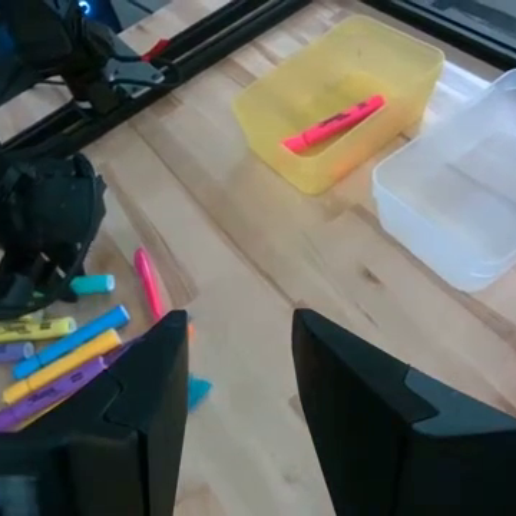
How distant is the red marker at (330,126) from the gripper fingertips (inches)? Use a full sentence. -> The red marker at (330,126) lies roughly 17.1 inches from the fingertips.
